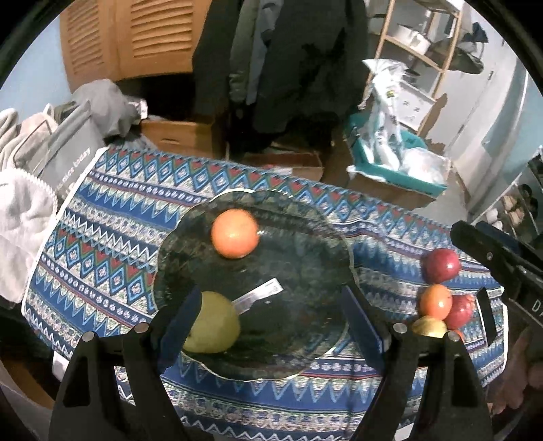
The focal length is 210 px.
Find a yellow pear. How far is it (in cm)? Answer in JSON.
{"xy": [429, 327], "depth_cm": 20.0}
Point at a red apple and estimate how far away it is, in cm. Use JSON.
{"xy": [441, 265], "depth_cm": 26.5}
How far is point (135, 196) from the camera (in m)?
0.306
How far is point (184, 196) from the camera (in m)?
0.320
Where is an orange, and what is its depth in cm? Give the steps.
Position in the image: (235, 233)
Endpoints: (233, 208), (236, 258)
Span in the image = sqrt((236 - 233)**2 + (258 - 208)**2) = 50 px
Actual span ~ 6.3 cm
Distance from the camera = focal length * actual span / span in the image = 210 * 6.3 / 50 = 26.5 cm
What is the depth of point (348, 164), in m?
0.541
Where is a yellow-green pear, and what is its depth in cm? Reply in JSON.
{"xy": [217, 324], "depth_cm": 18.6}
